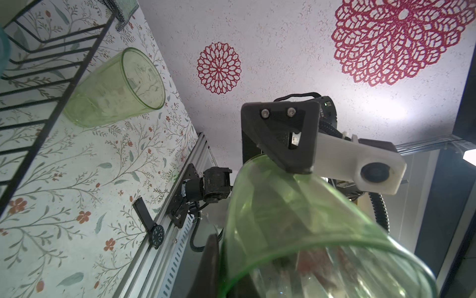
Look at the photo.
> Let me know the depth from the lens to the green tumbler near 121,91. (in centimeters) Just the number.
21.4
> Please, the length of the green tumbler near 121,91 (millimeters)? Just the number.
152
